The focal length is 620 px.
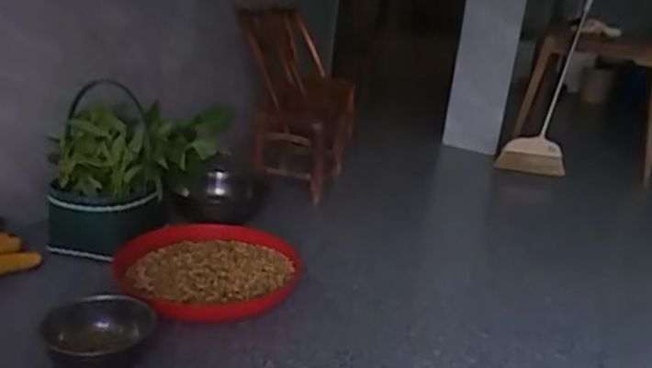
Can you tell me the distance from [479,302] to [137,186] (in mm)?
893

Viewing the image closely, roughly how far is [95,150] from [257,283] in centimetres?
50.9

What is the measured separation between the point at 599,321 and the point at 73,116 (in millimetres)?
1370

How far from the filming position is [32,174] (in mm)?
1532

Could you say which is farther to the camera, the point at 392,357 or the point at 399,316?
the point at 399,316

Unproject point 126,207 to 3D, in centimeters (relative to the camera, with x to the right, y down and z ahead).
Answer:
(-46.7, 5.5, 144.5)

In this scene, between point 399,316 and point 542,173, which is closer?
point 399,316

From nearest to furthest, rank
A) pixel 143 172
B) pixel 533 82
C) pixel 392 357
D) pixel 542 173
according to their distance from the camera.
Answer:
pixel 392 357 < pixel 143 172 < pixel 542 173 < pixel 533 82

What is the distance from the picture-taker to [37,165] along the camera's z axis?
5.014 ft

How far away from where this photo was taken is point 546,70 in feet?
8.460

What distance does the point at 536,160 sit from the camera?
2.282m

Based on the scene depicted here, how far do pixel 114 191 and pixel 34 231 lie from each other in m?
0.225

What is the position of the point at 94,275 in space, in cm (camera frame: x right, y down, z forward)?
(-56.2, 22.1, 149.8)

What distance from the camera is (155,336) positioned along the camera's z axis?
1.247 metres

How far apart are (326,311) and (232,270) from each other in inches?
9.63

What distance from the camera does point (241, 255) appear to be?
1.540 metres

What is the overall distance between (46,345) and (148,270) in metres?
0.346

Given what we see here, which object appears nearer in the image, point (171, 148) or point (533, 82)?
point (171, 148)

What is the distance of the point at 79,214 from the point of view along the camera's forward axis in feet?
4.713

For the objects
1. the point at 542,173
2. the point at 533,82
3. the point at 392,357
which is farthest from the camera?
the point at 533,82

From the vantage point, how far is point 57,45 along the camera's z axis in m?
1.415

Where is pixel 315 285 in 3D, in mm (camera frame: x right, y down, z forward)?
(-25, 244, 1488)

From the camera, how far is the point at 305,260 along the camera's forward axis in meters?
1.516
